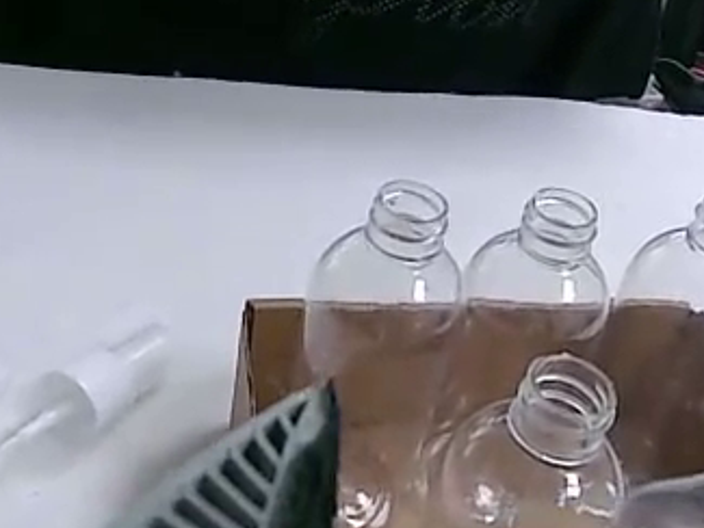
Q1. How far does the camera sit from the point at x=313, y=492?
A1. 11.0 centimetres.

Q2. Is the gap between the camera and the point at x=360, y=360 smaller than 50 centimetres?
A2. Yes.

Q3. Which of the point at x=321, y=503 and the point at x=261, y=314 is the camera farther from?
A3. The point at x=261, y=314.

